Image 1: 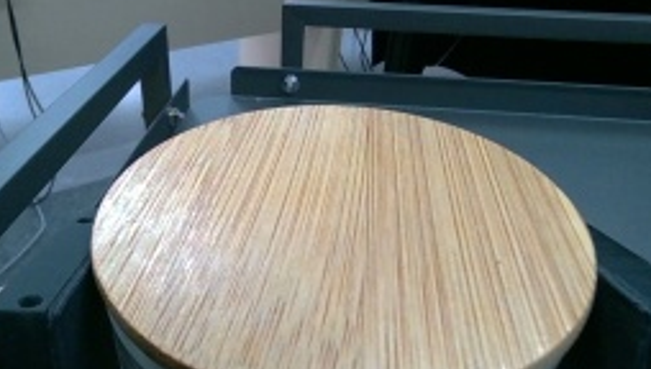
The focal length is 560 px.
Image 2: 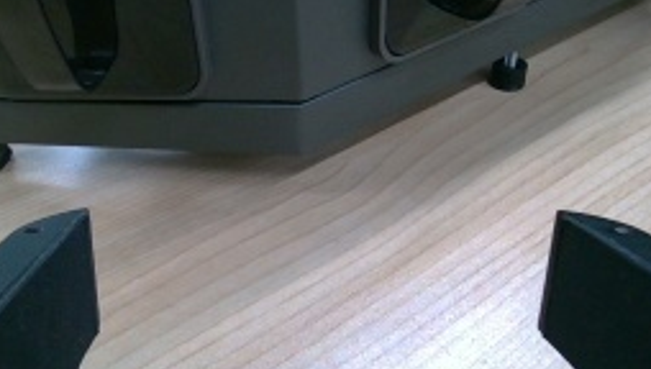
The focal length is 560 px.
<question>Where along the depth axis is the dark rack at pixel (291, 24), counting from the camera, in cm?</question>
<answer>Depth: 15.0 centimetres.</answer>
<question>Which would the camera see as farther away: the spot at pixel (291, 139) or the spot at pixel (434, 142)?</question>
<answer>The more distant is the spot at pixel (434, 142).</answer>
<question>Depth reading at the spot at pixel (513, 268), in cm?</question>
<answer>Looks like 16.3 centimetres.</answer>
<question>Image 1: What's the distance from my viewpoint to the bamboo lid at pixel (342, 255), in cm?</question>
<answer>Depth: 6.1 centimetres.</answer>
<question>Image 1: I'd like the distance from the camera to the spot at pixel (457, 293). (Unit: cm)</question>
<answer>5.8 centimetres from the camera.</answer>
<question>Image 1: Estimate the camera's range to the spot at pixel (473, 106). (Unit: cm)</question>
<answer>About 31.5 centimetres.</answer>
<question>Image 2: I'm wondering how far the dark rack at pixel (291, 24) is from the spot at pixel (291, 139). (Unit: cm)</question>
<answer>Straight line: 3.6 centimetres.</answer>
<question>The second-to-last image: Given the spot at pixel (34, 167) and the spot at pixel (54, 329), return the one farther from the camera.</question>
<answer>The spot at pixel (34, 167), it's more distant.</answer>
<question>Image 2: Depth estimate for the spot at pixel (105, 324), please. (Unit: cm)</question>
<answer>Looks like 14.4 centimetres.</answer>
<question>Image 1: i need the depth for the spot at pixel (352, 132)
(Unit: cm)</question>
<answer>It's 8.8 centimetres away.</answer>
